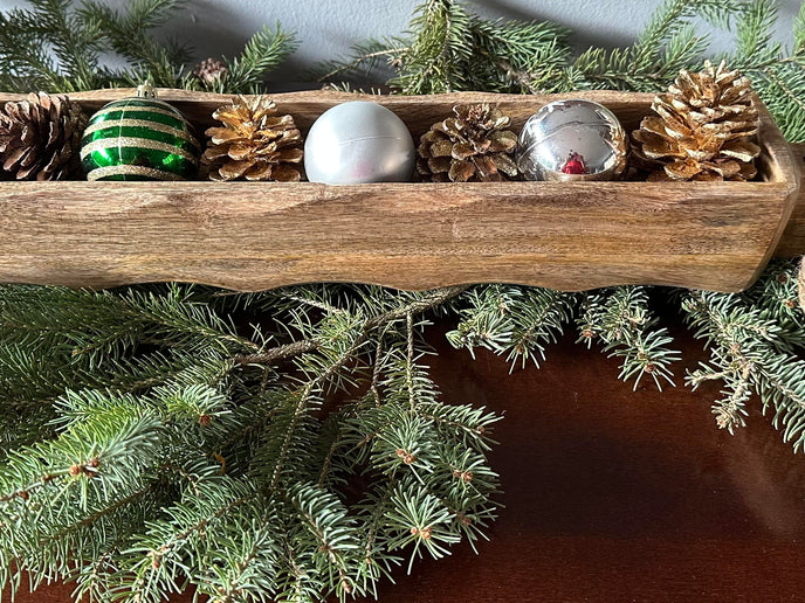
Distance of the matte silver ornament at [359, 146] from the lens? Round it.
60 cm
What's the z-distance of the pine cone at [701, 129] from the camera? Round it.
60 cm
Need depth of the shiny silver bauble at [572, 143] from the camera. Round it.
60 cm
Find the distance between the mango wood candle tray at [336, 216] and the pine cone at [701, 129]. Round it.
20 cm
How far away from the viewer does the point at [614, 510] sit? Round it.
55 cm
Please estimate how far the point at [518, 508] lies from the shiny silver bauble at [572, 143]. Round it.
20 cm
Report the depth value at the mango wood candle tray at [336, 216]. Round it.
59 cm
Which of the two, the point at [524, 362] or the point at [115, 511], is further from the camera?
The point at [524, 362]
